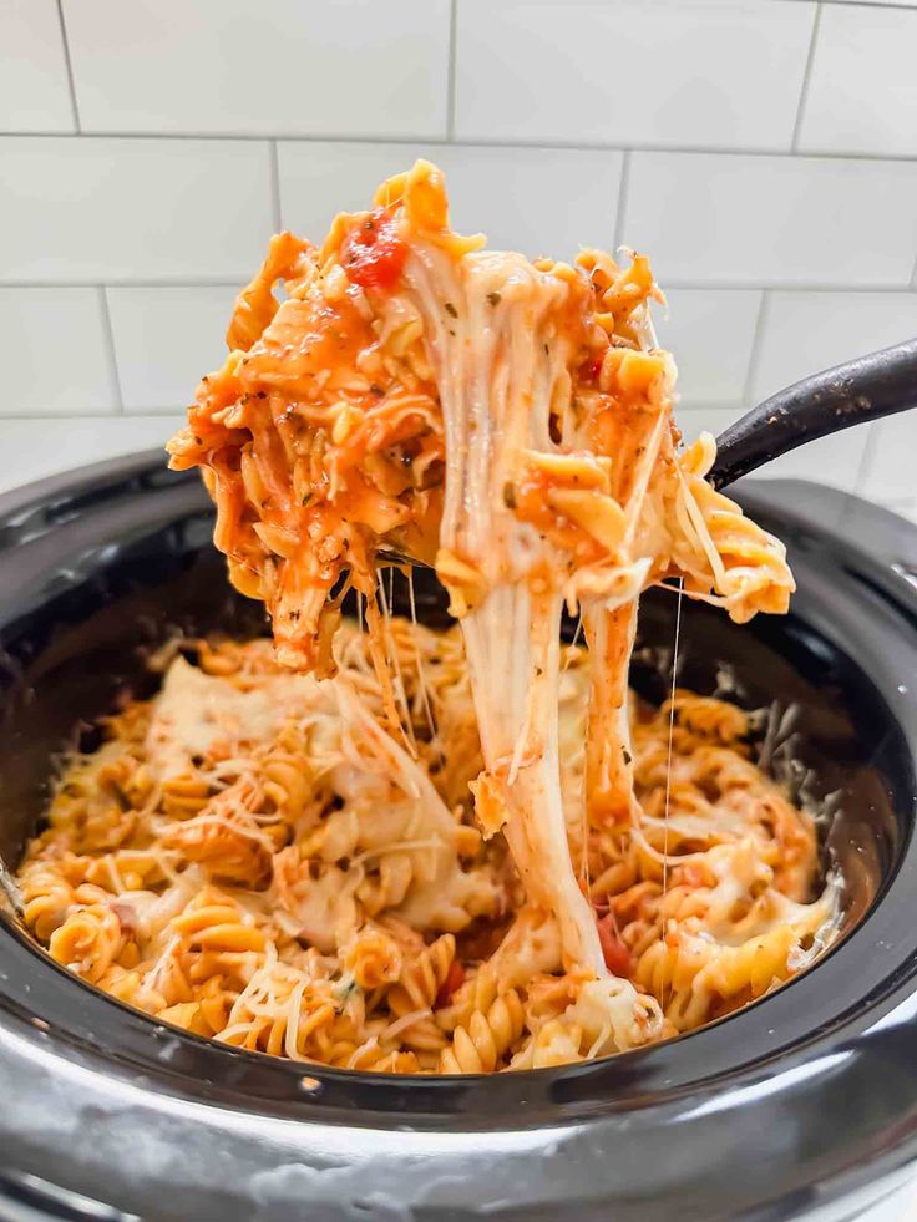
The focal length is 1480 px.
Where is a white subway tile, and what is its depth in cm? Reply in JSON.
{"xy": [474, 189], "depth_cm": 78.2}
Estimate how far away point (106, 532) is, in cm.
66.8
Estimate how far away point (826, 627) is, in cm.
62.3
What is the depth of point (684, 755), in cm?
67.4
